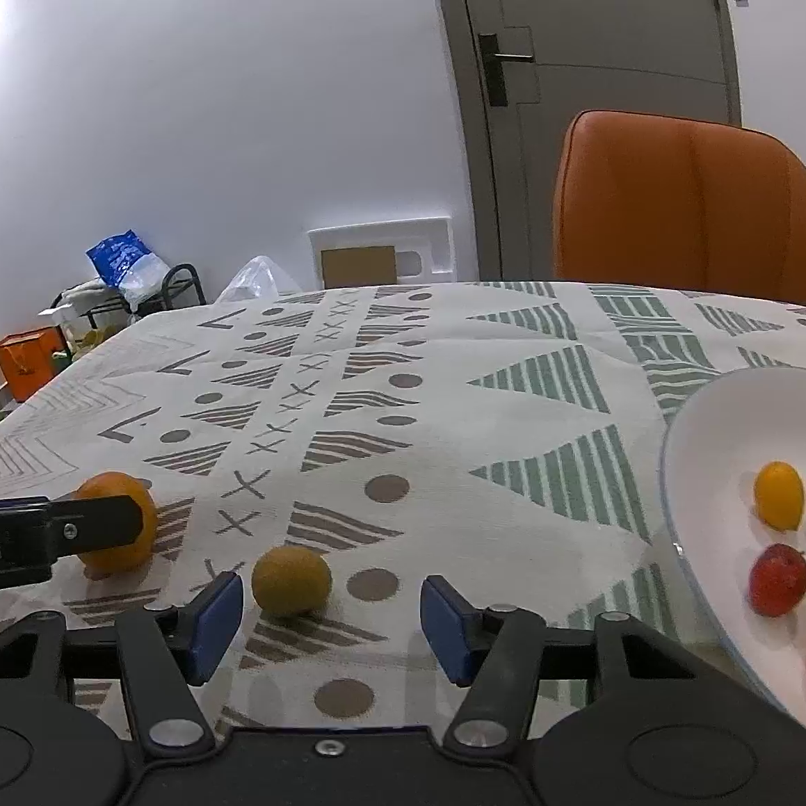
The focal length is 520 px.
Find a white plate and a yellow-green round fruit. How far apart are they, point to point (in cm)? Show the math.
White plate: pixel (757, 416), depth ≈ 17.2 cm
Yellow-green round fruit: pixel (289, 582), depth ≈ 17.2 cm
Gap across the image ≈ 21.2 cm
Depth gap = 17.2 - 17.2 = 0.0 cm
Distance = sqrt(gap across the image^2 + depth gap^2) = sqrt(21.2^2 + 0.0^2) = 21.2 cm
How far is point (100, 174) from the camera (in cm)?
163.8
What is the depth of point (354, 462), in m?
0.235
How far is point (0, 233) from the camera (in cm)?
189.9
